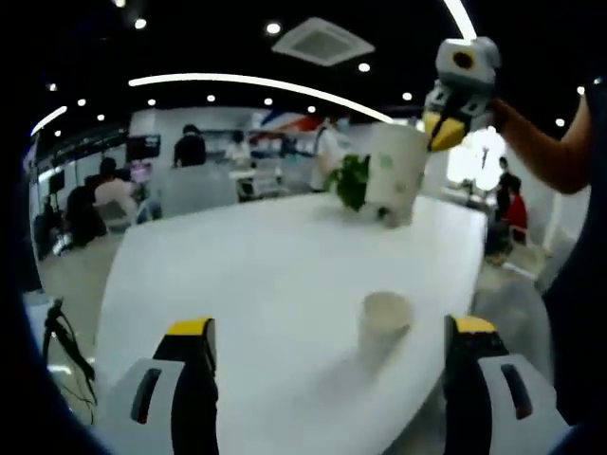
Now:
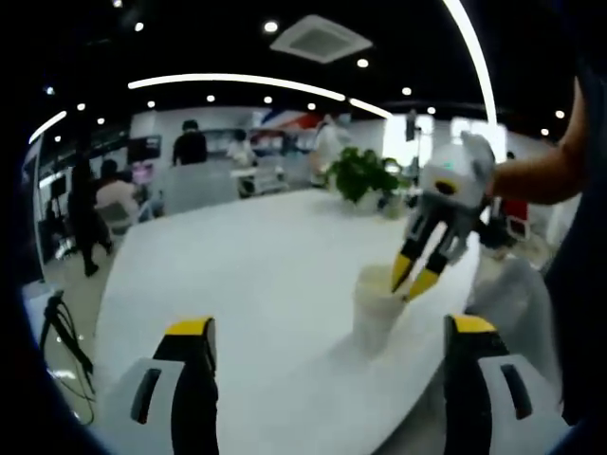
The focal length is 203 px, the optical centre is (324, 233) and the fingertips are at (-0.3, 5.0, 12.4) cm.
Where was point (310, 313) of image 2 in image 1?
[313, 324]
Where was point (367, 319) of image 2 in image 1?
[372, 334]
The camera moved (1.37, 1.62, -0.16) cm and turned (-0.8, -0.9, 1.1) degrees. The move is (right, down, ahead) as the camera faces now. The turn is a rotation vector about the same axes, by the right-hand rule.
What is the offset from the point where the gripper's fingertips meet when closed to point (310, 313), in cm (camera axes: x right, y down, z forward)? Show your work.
In image 1: (313, 324)
Lens distortion: small
Without the rotation = (313, 324) rotated by (0.8, 0.9, -1.1) degrees = (318, 321)
Disparity in x = 318 - 310 = 8 px, too small to triangulate
Depth by eye ≈ 34.4 cm
Right of the camera ≈ -2.5 cm
Down from the camera ≈ 14.4 cm
From the fingertips = (right, down, depth) - fingertips = (-2.5, 14.4, 34.4) - (-0.3, 5.0, 12.4) = (-2.2, 9.4, 22.0) cm
Between the fingers? no
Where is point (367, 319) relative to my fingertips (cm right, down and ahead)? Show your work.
In image 1: (372, 334)
Lens distortion: too large to triangulate
Depth by eye ≈ 23.9 cm
Right of the camera ≈ 5.5 cm
Down from the camera ≈ 11.0 cm
From the fingertips = (right, down, depth) - fingertips = (5.5, 11.0, 23.9) - (-0.3, 5.0, 12.4) = (5.8, 6.0, 11.5) cm
Between the fingers? no
